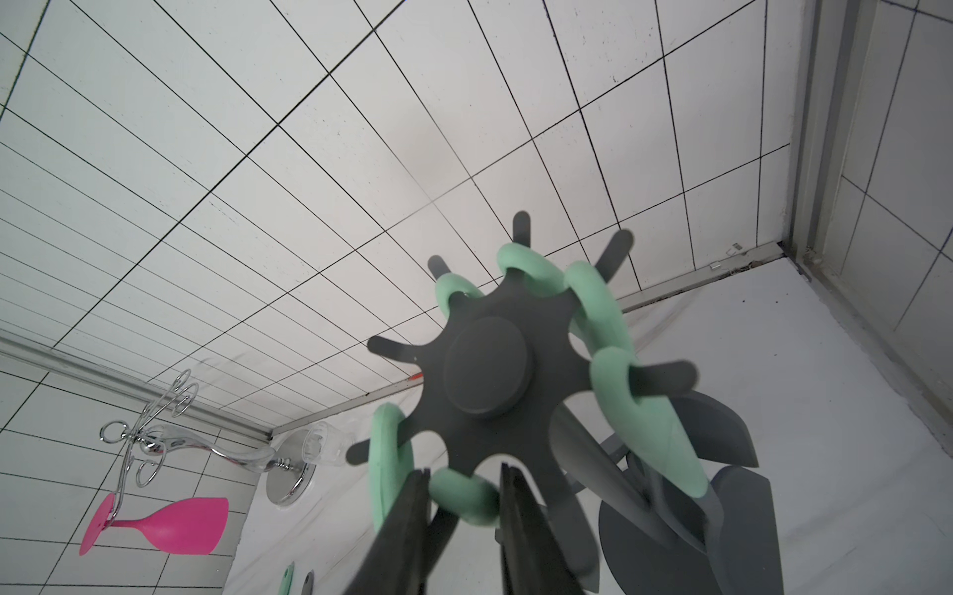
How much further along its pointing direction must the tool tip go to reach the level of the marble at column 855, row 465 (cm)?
15.3 centimeters.
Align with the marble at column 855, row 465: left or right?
Right.
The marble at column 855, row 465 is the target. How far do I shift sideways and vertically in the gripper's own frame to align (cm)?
Right 36.4 centimeters, down 18.2 centimeters.
